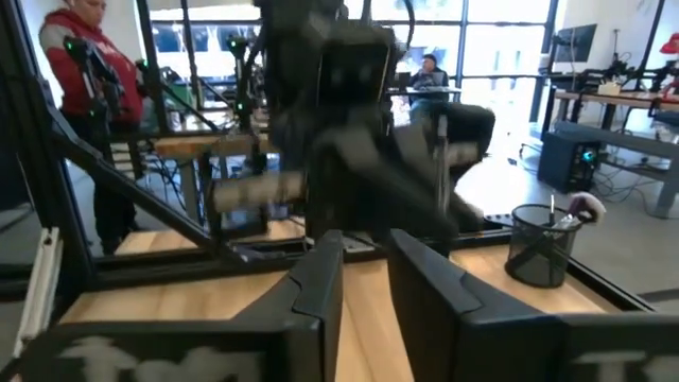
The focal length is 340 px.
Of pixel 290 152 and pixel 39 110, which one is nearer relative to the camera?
pixel 290 152

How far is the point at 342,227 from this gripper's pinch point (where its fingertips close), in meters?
0.073

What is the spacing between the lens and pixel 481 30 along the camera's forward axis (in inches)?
170.19

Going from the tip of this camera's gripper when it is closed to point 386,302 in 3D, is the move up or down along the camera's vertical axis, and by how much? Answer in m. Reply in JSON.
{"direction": "down", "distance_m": 0.138}

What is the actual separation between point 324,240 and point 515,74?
519.7 centimetres

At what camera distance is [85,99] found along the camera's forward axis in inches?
55.75

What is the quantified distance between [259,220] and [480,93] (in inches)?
193.28

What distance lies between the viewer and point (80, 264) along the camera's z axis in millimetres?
472

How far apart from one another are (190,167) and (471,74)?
4073 millimetres

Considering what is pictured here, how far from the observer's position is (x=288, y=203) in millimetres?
190

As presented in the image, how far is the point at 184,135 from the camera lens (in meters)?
1.501

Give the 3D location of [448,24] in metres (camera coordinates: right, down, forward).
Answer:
(1.386, -2.025, 4.291)

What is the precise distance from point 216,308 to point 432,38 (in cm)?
455.4

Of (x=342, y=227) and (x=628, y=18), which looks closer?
(x=342, y=227)

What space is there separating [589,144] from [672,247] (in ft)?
3.420

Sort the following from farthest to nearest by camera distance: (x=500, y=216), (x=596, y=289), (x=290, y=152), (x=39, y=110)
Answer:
1. (x=500, y=216)
2. (x=596, y=289)
3. (x=39, y=110)
4. (x=290, y=152)

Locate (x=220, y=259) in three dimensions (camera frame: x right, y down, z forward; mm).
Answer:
(-179, 111, 528)

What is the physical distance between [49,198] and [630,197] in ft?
12.255

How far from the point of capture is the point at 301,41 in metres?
0.232

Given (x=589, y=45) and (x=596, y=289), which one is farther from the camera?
(x=589, y=45)

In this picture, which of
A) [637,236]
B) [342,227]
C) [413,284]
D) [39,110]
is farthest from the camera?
[637,236]

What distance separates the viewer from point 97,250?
1.753 feet

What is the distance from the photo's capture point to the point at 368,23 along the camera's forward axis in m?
0.202

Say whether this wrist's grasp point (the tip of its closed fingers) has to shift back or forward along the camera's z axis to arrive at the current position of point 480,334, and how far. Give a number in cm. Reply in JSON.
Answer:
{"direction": "back", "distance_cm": 5.5}

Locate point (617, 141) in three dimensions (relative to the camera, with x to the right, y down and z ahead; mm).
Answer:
(2292, -370, 2789)

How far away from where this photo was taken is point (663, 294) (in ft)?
5.649

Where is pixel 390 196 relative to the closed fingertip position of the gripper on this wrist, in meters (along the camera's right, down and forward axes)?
(0.014, -0.014, 0.046)
